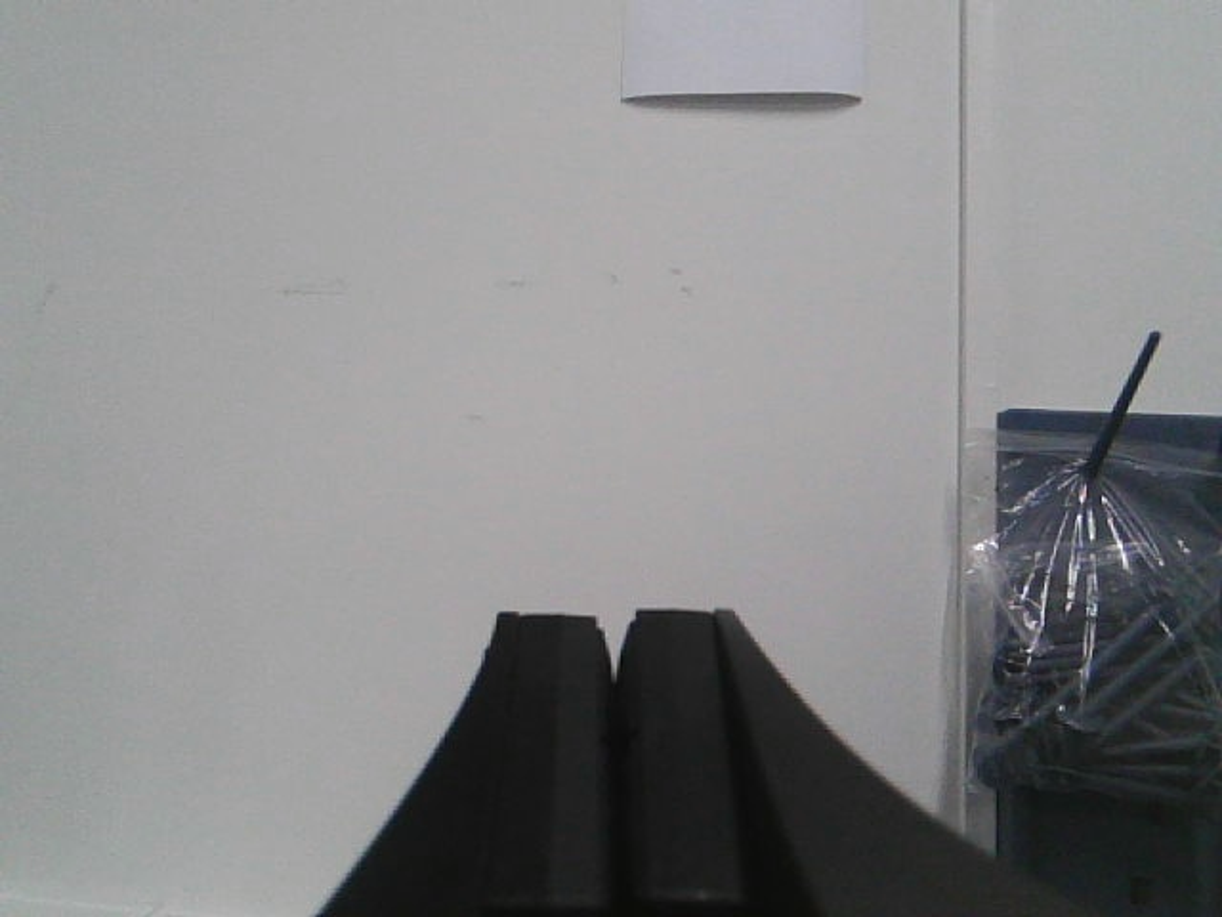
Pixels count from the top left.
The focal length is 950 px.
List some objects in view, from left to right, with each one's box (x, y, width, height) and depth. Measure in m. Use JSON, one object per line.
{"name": "white paper sheet", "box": [622, 0, 243, 99], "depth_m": 0.820}
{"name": "clear plastic bag", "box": [968, 434, 254, 368], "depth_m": 0.679}
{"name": "black stick", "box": [1083, 331, 78, 150], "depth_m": 0.741}

